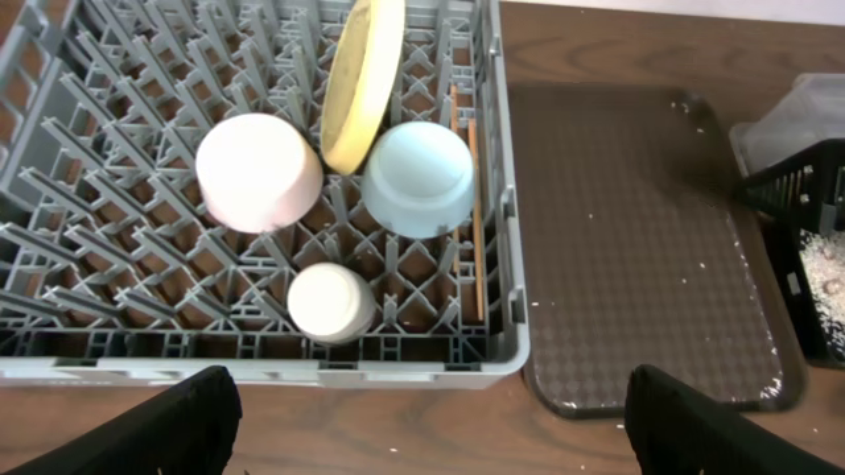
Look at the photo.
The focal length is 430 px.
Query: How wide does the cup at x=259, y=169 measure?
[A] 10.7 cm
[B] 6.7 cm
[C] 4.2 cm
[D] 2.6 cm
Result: [A]
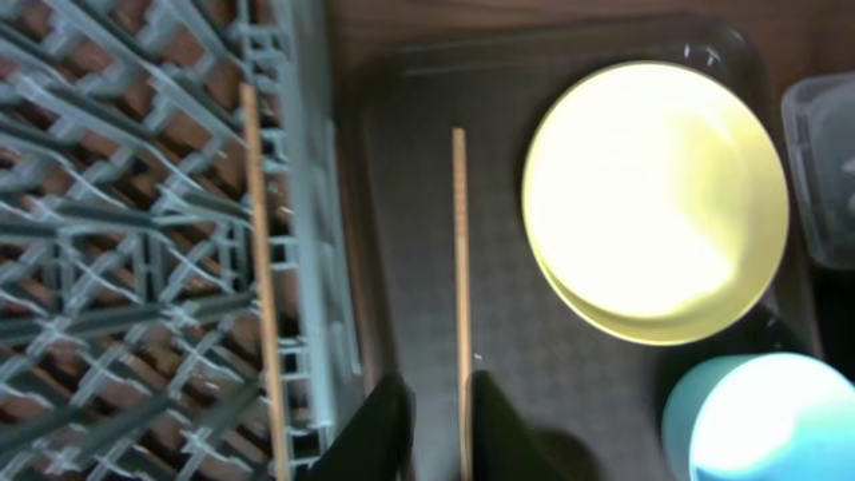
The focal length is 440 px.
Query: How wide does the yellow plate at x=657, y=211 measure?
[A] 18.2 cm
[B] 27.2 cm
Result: [A]
